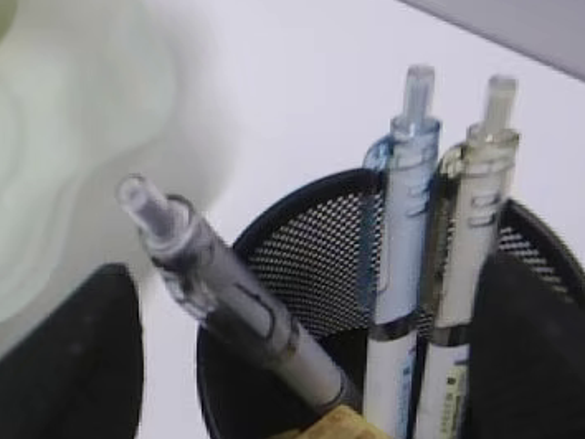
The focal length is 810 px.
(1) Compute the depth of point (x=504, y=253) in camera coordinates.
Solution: 18.8 centimeters
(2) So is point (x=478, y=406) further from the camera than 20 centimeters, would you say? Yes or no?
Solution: no
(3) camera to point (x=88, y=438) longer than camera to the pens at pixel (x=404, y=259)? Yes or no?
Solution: no
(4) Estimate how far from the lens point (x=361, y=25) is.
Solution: 33.3 centimeters
